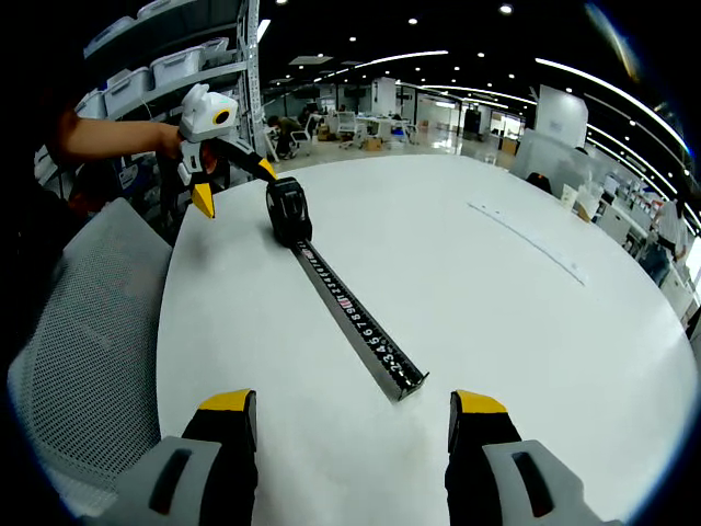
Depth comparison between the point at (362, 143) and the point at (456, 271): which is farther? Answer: The point at (362, 143).
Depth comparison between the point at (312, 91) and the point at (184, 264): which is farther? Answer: The point at (312, 91).
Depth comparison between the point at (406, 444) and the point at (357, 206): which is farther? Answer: The point at (357, 206).
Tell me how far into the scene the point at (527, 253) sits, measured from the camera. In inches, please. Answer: 12.1 in.
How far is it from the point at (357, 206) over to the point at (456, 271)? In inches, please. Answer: 8.6 in.
